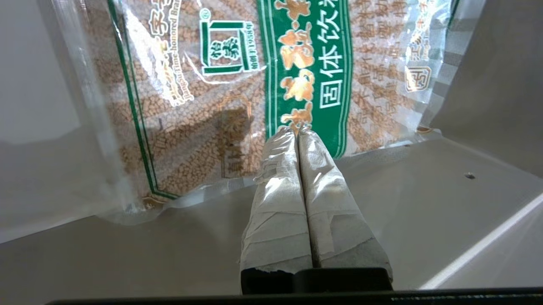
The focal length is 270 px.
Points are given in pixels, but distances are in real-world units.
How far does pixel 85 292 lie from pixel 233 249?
0.259 feet

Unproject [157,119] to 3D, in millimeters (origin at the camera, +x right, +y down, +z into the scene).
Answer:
(-61, -19, 149)

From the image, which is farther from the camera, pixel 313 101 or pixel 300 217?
pixel 313 101

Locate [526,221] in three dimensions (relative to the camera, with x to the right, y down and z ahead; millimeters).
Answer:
(190, 51, 199)

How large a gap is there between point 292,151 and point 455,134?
0.795 feet

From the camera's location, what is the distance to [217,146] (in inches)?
6.51

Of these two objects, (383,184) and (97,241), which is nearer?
(97,241)

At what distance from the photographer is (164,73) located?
0.457 ft

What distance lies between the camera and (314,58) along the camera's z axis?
172 millimetres

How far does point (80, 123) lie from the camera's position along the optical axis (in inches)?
6.29

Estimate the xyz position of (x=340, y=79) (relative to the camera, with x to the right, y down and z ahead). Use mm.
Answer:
(48, -51, 186)

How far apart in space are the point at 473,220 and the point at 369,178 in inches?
3.04

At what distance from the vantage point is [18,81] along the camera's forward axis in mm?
139

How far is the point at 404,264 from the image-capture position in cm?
16.3

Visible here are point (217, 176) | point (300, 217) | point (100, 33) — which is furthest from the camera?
point (217, 176)

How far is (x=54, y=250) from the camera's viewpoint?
0.535ft

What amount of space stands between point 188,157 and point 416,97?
20.2 centimetres

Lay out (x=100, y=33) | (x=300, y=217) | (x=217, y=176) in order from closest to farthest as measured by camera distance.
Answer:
(x=300, y=217), (x=100, y=33), (x=217, y=176)

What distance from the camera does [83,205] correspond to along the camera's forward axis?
18.2cm

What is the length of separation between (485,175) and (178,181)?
25.2cm

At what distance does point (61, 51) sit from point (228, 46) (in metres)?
0.086

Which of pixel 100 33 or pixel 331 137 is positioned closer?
pixel 100 33

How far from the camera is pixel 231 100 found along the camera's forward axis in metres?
0.157
